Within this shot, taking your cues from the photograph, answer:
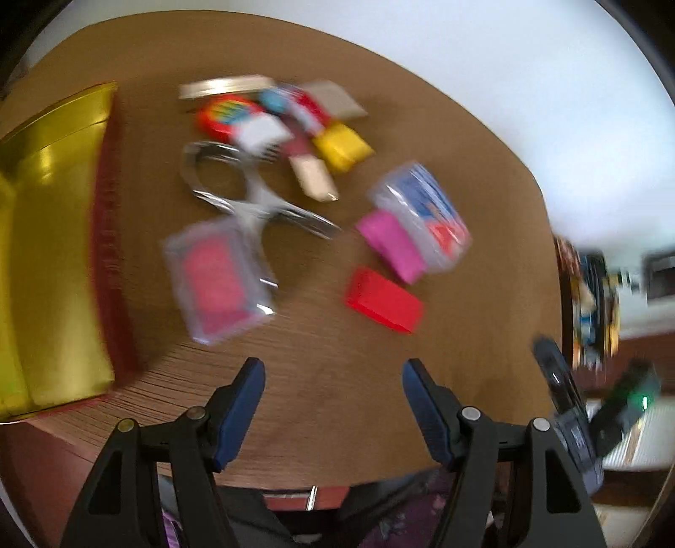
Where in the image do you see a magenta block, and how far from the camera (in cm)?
(392, 244), 19.9 cm

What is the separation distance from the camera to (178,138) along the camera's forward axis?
14.3 cm

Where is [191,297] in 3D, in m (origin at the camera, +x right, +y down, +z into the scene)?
(-0.084, 0.005, 0.139)

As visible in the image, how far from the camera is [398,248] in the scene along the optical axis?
200 mm

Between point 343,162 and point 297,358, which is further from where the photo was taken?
point 343,162

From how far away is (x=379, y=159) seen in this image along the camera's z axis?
217 millimetres

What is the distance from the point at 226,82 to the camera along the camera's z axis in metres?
0.162

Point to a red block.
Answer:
(384,301)

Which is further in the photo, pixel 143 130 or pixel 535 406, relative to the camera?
pixel 535 406

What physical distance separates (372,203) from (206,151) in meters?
0.138

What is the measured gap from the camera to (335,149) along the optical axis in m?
0.188

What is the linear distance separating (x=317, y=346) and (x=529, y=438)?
0.440 ft

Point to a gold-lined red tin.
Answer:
(50, 253)

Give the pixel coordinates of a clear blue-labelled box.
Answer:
(425, 214)

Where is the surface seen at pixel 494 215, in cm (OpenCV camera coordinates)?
(21.9, -9.8, 28.9)

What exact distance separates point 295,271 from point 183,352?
0.088m

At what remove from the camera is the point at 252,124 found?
163mm

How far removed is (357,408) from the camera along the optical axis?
17.1cm

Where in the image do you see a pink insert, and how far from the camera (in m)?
[218, 275], 0.149 m

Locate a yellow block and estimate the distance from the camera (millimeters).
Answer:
(341,145), 191 millimeters

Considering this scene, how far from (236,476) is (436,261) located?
22.5cm

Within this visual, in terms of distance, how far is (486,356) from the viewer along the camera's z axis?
24.1 centimetres

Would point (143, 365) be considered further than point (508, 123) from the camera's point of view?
No
